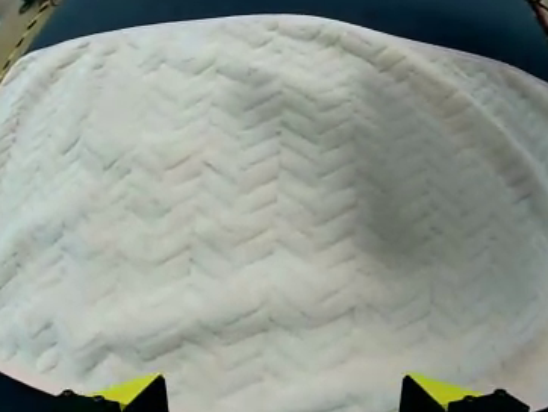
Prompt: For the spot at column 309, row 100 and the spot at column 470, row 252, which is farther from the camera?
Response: spot at column 309, row 100

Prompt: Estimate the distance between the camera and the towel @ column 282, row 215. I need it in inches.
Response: 7.7

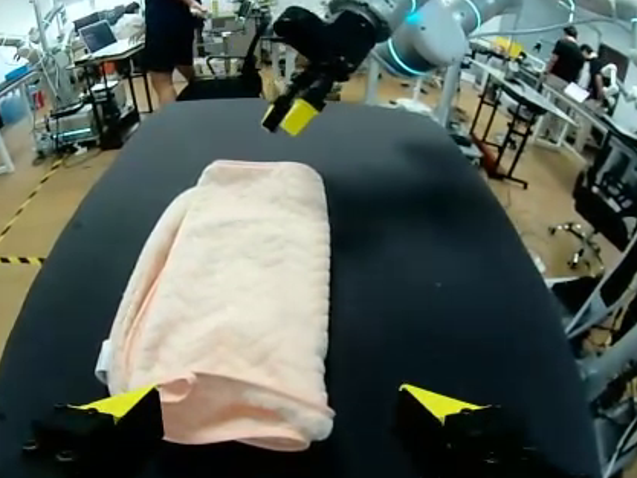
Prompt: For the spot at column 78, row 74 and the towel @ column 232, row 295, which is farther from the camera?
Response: spot at column 78, row 74

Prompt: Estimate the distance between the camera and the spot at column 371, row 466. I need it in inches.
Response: 8.0

